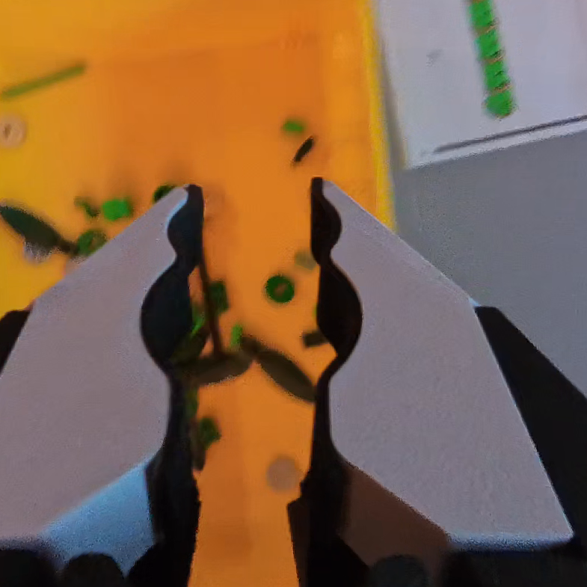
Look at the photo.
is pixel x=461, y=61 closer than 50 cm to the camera yes
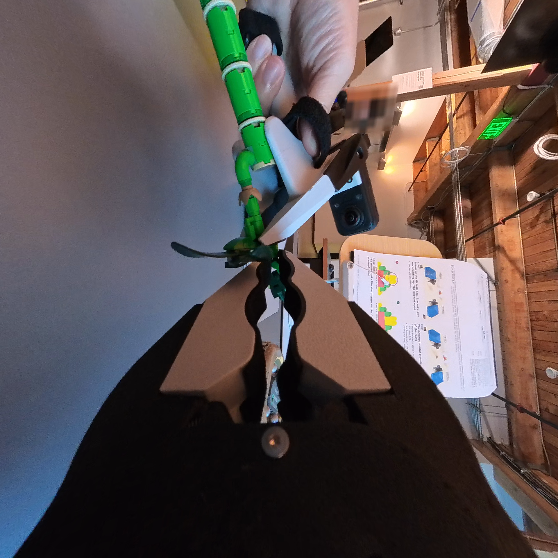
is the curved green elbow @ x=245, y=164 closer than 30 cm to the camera yes
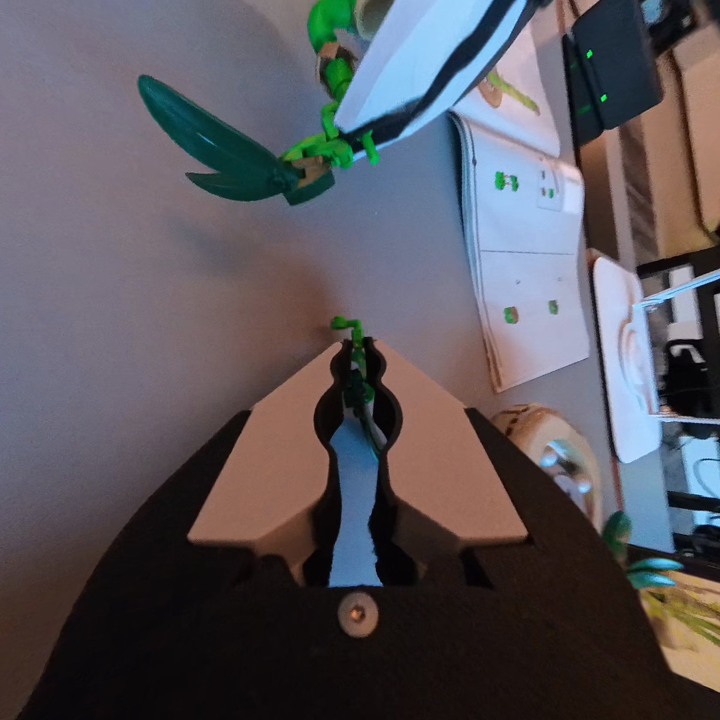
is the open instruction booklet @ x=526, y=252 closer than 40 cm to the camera yes
